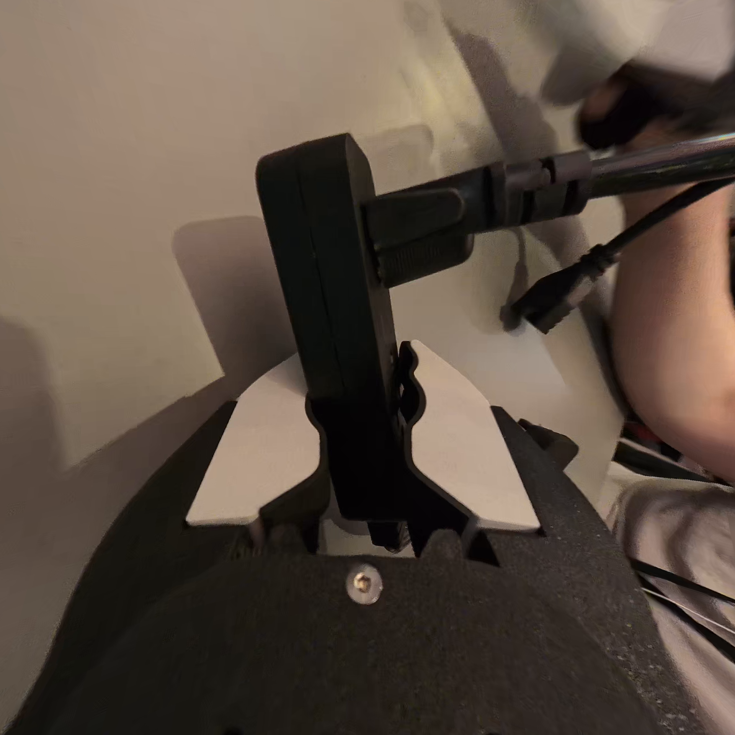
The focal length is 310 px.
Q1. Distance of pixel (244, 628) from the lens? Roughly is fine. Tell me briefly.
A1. Somewhere near 4 centimetres.

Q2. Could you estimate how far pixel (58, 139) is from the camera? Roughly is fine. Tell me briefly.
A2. 10 centimetres from the camera.

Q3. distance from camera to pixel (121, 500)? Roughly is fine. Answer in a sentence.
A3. The camera is 11 centimetres from pixel (121, 500).

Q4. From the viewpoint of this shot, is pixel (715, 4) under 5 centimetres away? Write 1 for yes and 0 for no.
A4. 0

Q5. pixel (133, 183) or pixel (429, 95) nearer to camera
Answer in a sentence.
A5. The nearer one is pixel (133, 183).

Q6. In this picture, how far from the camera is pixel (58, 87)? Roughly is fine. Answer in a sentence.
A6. It's roughly 10 centimetres from the lens.

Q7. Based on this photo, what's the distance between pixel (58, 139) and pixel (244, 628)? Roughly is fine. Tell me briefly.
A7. ~14 centimetres

